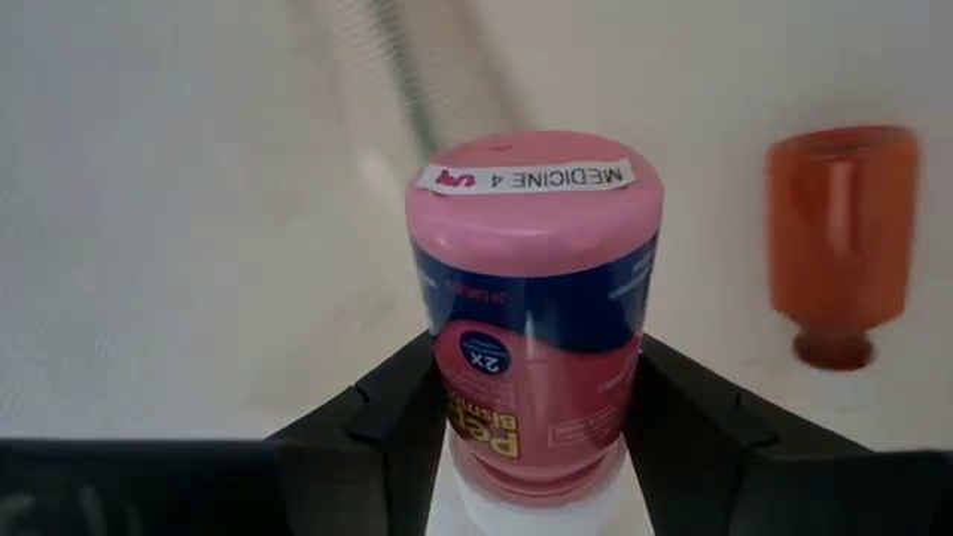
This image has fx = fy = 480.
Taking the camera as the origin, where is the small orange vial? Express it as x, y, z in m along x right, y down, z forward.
(0.125, -0.035, 0.166)
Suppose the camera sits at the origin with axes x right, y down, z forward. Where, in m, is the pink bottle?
(0.007, -0.010, 0.067)
